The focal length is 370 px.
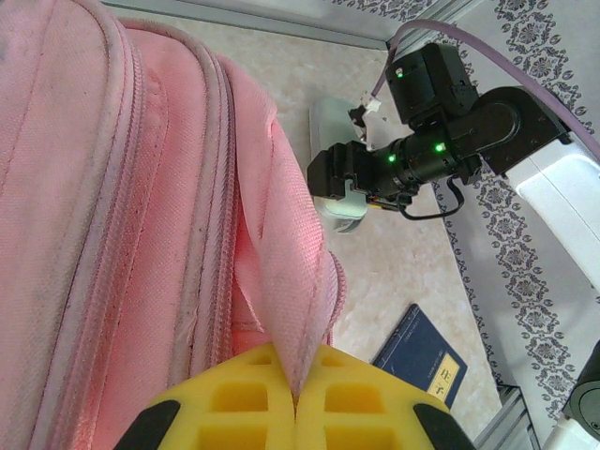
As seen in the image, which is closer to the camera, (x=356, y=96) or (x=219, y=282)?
(x=219, y=282)

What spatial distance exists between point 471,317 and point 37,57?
726 millimetres

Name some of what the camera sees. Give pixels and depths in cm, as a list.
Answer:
- navy book (422, 352): 55.1 cm
- student bag (113, 235): 9.9 cm

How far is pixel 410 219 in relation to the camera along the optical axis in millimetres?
590

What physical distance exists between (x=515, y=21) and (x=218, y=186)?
0.72m

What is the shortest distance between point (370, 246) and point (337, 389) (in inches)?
19.78

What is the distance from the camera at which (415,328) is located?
0.56 m

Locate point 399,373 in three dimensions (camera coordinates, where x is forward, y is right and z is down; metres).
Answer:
(0.516, 0.149, 0.205)

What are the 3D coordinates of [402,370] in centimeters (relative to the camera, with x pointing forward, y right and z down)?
(52.1, 15.5, 20.3)

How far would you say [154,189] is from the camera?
0.355ft

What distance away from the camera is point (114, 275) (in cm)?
9.8

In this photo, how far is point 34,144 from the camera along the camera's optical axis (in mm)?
108

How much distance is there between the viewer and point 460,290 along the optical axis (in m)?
0.68

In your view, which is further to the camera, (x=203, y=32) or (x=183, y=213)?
(x=203, y=32)

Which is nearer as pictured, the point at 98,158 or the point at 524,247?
the point at 98,158

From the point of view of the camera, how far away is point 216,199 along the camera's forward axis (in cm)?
10.3

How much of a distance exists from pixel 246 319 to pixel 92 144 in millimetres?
65

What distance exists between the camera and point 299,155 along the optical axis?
51.8cm
